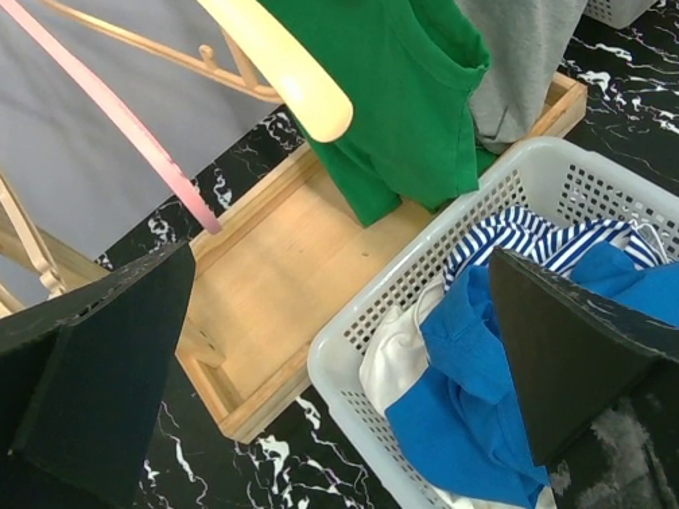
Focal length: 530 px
Prompt: Where, left or right, would the striped garment at pixel column 522, row 232 be in a top-bottom flipped copy of the picture?
Response: right

Prompt: A person stands in front of the camera, facing it. Which of their hands, right or left, is nearer to the striped garment at pixel column 522, row 232?
Response: left

